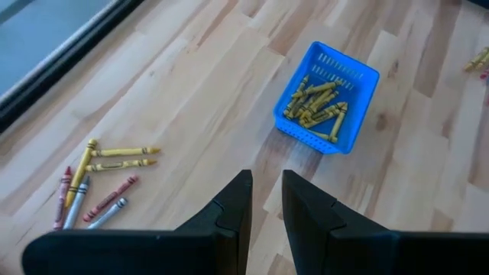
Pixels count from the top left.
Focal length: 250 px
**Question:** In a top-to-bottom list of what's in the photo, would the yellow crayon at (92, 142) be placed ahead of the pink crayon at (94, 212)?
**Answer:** yes

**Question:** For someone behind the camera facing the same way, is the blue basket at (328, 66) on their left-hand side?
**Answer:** no

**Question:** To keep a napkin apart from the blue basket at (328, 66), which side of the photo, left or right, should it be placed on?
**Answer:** left

